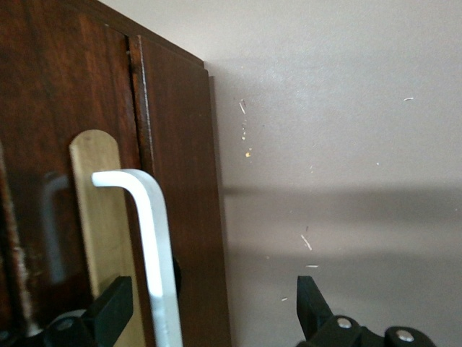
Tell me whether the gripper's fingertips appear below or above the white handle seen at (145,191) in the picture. below
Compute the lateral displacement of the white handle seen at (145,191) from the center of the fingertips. 2.9 centimetres left
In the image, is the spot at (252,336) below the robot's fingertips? yes
